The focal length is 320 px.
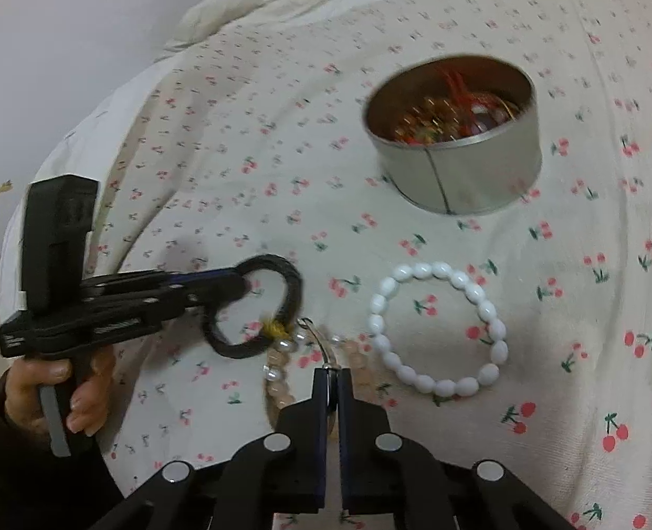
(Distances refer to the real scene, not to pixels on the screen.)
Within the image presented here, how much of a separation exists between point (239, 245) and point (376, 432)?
20.3cm

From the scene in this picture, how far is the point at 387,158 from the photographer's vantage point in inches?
6.35

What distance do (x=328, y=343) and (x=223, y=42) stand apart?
0.57 m

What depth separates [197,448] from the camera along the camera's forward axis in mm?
155

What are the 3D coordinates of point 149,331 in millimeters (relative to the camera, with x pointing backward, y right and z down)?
(-158, -98, 35)

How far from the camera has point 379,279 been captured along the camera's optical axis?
0.16 m

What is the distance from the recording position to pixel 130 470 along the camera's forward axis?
7.20 inches

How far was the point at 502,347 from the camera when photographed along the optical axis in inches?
4.61

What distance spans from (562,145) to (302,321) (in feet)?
0.60

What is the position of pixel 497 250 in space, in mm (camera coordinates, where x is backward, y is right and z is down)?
(-137, 81, -9)

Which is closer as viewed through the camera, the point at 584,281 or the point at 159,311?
the point at 584,281

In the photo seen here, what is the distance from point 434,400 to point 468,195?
0.327 ft

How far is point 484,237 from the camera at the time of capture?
145 mm

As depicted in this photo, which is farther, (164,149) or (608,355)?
(164,149)

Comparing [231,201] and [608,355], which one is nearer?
[608,355]

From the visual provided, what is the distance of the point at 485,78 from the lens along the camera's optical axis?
0.16 m

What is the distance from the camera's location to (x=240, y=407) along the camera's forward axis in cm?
16.4
